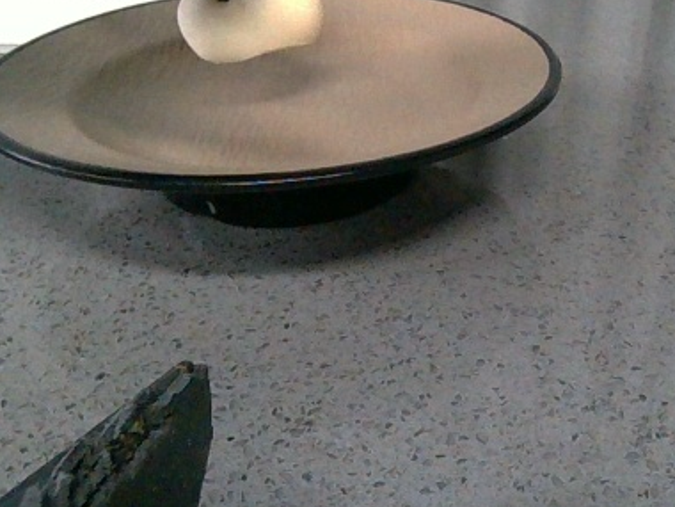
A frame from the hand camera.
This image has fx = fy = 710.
more distant: the spot at pixel [130, 310] or the spot at pixel [279, 114] ... the spot at pixel [279, 114]
the spot at pixel [507, 374] z distance from camera ... 7.6 inches
depth at the spot at pixel [121, 144] ... 11.1 inches
the spot at pixel [432, 271] depth estimate ... 9.3 inches
the spot at pixel [638, 417] depth (from camera) ... 6.9 inches
